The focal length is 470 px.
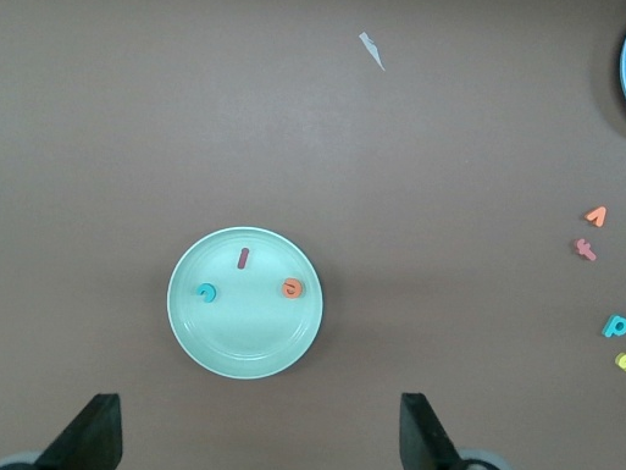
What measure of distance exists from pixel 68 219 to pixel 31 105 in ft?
0.498

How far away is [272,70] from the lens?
1.923 feet

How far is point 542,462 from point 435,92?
0.520m

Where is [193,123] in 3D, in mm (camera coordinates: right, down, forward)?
(-152, -141, 591)

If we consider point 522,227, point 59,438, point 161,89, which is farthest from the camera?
point 522,227

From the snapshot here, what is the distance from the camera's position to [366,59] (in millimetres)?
588

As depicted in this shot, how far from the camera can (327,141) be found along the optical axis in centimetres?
60.0

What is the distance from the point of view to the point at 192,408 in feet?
2.090

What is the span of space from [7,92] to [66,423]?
447 millimetres

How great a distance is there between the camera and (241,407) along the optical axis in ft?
2.097

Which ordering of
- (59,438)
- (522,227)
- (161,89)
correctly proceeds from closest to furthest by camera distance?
1. (59,438)
2. (161,89)
3. (522,227)

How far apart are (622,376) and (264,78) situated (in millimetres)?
617

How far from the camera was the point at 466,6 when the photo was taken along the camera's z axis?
584mm

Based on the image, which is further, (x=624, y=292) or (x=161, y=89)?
(x=624, y=292)

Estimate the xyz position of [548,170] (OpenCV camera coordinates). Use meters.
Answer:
(0.301, -0.083, 0.615)

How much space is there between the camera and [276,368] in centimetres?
60.8

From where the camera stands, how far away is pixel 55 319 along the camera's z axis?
0.616 meters

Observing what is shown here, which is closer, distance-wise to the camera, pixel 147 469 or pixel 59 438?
pixel 59 438

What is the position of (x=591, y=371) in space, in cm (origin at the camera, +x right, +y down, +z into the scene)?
(37.2, 18.3, 65.0)

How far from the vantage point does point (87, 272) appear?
61.0 cm

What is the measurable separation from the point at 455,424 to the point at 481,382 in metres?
0.067

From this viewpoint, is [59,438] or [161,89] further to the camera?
[161,89]

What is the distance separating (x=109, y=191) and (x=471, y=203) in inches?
18.43
